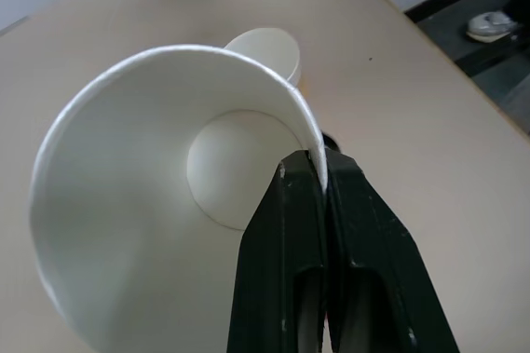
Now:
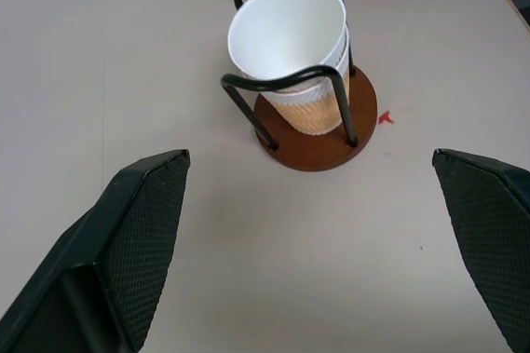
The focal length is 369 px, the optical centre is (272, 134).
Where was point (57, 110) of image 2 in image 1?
[32, 281]
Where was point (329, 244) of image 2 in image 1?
out of view
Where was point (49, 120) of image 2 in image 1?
[25, 295]
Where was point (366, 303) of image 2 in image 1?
out of view
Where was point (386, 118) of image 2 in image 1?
hidden
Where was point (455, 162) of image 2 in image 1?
on the gripper
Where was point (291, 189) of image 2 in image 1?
hidden
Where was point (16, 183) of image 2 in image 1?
out of view
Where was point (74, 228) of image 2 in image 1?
on the gripper
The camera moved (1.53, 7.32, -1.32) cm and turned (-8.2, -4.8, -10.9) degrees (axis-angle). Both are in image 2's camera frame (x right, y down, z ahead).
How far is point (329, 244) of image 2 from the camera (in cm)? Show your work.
In image 1: out of view, so can't triangulate
Estimated depth ≈ 27.2 cm
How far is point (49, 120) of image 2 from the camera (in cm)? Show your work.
In image 1: (25, 295)
Lens distortion: too large to triangulate
Estimated depth ≈ 39.7 cm
